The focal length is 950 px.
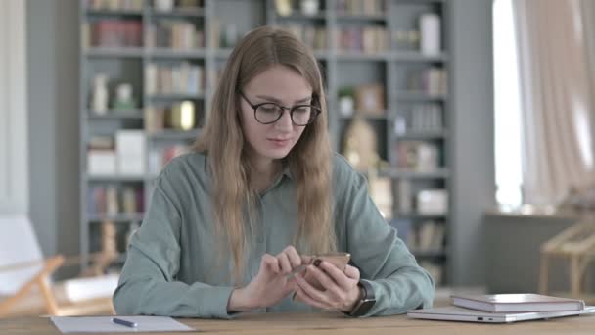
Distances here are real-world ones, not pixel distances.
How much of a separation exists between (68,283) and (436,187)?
394 cm

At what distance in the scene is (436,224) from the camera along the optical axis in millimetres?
8484

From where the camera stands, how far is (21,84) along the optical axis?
7.37 meters

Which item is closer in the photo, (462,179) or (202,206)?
(202,206)

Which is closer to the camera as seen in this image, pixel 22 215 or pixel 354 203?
pixel 354 203

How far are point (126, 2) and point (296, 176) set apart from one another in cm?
578

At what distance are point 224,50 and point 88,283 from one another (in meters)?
2.88

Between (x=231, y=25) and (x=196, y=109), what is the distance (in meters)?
0.76

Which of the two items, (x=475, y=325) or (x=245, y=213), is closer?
(x=475, y=325)

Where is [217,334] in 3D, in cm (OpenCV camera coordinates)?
(-14, 29, 166)

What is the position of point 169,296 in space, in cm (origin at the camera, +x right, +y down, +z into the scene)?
(-26, 26, 192)

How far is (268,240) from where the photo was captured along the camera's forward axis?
7.22 ft

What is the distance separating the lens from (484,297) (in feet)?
6.26

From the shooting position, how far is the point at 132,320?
5.77ft

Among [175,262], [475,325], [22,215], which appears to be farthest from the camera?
[22,215]

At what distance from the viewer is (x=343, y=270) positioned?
1.83 metres

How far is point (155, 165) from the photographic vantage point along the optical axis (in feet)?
25.6

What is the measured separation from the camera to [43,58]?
7.60 meters

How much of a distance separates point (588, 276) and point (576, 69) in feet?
5.45

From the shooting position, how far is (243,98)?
216cm

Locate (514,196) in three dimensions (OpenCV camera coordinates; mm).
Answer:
(1922, 256, 8438)

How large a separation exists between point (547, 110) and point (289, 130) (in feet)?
19.6

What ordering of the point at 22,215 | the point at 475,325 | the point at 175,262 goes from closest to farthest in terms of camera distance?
the point at 475,325
the point at 175,262
the point at 22,215
